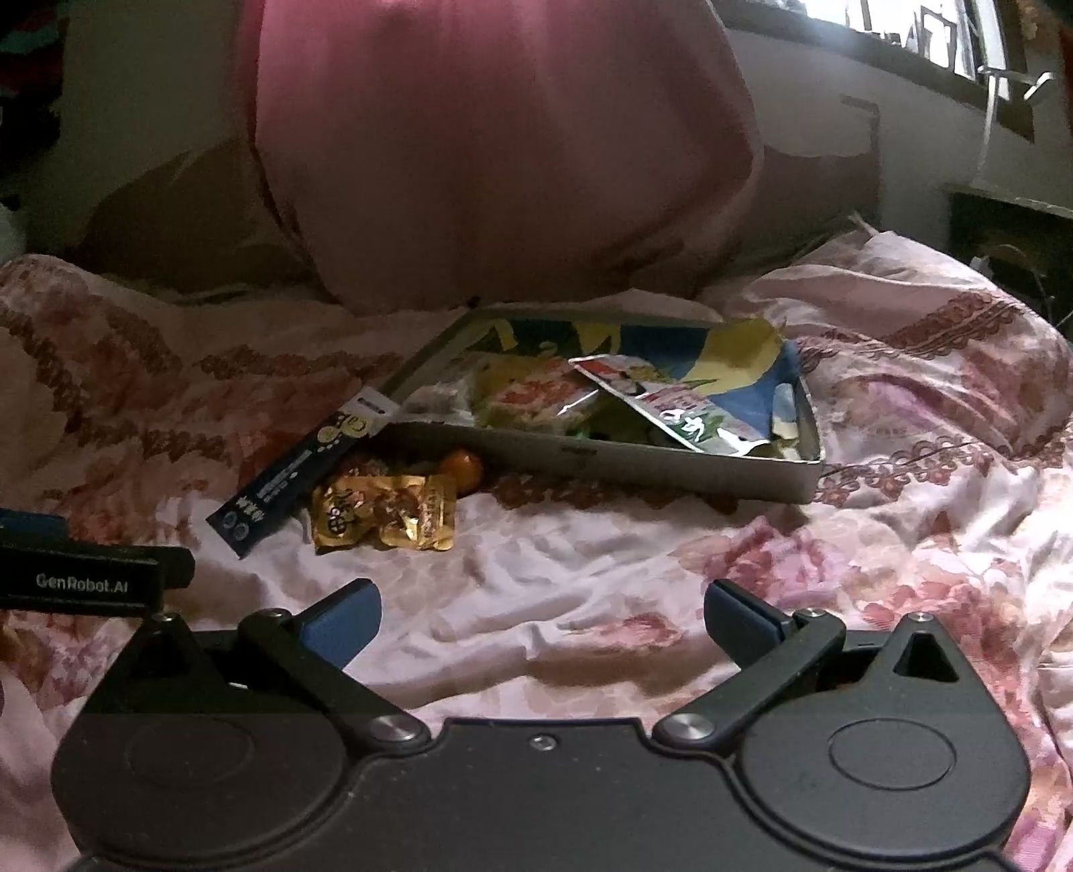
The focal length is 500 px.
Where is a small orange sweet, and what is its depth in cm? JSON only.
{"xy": [463, 467], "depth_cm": 34.6}
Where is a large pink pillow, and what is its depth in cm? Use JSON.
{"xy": [503, 147], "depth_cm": 66.4}
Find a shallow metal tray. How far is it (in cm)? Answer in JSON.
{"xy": [603, 462], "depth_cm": 33.8}
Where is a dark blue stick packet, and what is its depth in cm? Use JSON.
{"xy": [302, 469], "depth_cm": 32.0}
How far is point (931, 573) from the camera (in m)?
0.239
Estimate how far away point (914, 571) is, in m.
0.250
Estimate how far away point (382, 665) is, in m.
0.219
